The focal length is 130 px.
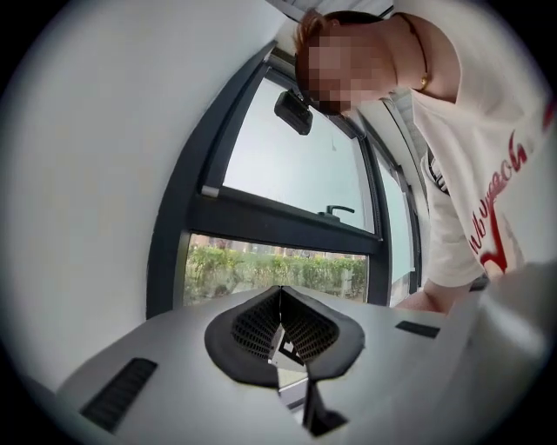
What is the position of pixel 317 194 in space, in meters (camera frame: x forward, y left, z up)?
(0.494, -0.147, 0.102)

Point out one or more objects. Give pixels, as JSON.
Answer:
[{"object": "window handle", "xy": [331, 215]}, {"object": "glass", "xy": [271, 265]}]

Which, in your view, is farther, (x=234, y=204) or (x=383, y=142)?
(x=383, y=142)

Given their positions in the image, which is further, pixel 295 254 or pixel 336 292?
pixel 336 292

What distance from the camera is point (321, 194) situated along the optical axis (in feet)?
1.665

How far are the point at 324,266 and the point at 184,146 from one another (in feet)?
1.851

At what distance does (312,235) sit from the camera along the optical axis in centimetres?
36.7

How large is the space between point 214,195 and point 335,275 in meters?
0.548

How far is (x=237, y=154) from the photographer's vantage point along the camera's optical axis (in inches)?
14.07

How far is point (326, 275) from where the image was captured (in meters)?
0.496

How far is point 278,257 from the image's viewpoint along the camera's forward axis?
401 mm

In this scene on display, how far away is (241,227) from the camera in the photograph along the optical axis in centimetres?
26.9

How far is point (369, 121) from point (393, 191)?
0.982 m

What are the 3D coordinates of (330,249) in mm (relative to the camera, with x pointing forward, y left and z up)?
(409, -167, -97)

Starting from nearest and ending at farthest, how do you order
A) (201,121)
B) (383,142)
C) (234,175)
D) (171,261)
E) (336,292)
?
(171,261) < (201,121) < (234,175) < (336,292) < (383,142)

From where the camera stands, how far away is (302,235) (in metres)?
0.349

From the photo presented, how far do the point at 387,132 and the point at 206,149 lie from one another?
2.334 metres

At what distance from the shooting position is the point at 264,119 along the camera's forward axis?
1.428 feet
